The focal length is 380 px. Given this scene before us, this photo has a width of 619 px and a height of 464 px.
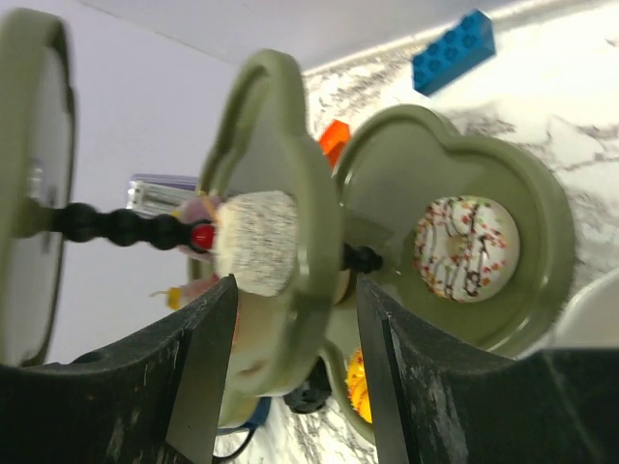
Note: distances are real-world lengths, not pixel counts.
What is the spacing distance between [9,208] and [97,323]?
1.841 ft

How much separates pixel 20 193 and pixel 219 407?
104 mm

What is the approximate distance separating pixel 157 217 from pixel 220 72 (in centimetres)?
45.9

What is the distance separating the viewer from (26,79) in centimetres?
14.0

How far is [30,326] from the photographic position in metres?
0.18

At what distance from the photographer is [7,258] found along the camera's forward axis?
130mm

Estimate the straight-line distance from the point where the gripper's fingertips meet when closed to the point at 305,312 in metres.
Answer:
0.01

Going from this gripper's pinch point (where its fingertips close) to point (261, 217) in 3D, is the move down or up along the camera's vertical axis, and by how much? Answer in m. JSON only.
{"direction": "up", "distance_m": 0.028}

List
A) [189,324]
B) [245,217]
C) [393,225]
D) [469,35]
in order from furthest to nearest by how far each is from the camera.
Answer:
[393,225]
[469,35]
[245,217]
[189,324]

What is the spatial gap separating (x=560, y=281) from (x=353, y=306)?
0.18 m

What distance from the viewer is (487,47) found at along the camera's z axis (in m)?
0.27

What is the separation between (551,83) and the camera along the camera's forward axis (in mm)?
236

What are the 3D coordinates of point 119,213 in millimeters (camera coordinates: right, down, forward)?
(-114, -12, 223)

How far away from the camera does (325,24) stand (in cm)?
40.7

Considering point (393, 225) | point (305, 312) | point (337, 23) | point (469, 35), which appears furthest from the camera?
point (337, 23)

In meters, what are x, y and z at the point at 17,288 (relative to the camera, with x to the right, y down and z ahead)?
(-0.115, 0.021, 0.147)

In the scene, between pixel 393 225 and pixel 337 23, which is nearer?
pixel 393 225

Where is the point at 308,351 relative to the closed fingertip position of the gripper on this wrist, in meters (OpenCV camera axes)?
(0.004, 0.029, 0.009)

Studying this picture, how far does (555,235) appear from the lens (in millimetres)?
208

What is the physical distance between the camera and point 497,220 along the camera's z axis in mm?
221

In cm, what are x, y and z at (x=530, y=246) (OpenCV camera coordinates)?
(12.7, 0.7, 21.8)

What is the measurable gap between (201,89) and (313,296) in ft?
1.80

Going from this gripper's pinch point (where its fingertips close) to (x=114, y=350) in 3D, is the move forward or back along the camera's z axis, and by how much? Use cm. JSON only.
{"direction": "back", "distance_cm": 7.1}

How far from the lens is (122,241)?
22.3 cm

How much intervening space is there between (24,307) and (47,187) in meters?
0.06

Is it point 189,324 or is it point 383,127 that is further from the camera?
point 383,127

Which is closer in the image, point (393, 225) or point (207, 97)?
point (393, 225)
